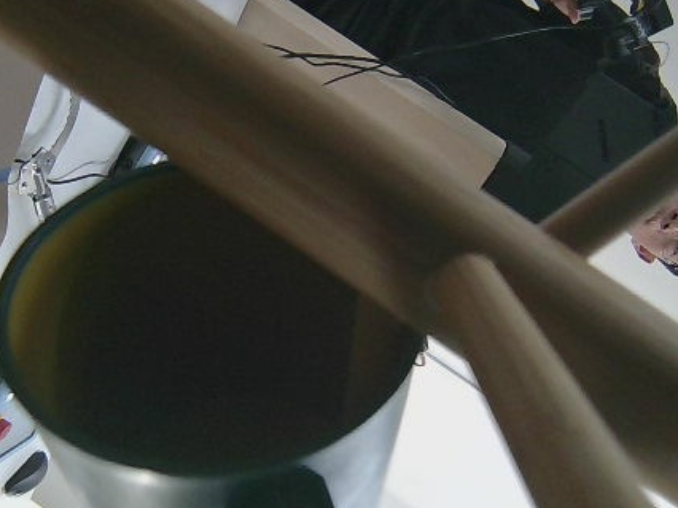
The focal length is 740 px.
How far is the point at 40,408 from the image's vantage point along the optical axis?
128 mm

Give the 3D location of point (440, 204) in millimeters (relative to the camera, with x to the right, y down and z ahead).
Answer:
(16, -8, 116)

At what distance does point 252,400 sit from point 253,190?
3.27 inches

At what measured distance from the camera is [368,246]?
11.8 centimetres

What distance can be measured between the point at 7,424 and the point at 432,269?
98.7 cm

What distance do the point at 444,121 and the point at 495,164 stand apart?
0.290 feet

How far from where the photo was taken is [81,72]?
0.12 metres

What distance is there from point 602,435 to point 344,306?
0.10 meters

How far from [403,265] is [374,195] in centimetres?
1.2

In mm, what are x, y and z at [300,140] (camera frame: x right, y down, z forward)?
(-6, -17, 115)

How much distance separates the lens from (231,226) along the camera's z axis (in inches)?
6.55

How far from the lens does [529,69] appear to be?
1126mm

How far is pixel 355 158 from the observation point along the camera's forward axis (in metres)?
0.12

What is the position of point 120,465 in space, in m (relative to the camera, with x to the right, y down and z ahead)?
(-0.034, 0.033, 0.111)

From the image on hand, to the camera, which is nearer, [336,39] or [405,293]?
[405,293]

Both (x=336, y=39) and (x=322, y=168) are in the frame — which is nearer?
(x=322, y=168)

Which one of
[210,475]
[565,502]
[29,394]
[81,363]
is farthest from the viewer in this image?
[81,363]

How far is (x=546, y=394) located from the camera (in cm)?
8.4

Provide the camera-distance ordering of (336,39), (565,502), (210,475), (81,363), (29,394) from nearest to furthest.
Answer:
(565,502) → (210,475) → (29,394) → (81,363) → (336,39)

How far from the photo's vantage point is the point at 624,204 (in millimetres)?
134

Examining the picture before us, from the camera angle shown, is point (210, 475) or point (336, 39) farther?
point (336, 39)

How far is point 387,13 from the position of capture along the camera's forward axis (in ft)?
3.95
